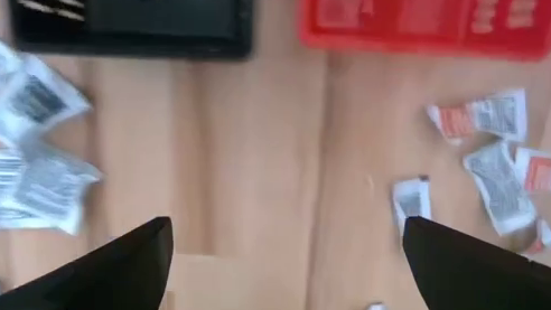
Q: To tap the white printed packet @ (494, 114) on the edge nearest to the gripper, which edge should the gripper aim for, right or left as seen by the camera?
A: Left
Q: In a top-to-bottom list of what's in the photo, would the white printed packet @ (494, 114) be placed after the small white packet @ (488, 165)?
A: No
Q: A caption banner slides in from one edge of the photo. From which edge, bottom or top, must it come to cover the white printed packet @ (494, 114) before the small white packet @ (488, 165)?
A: Top
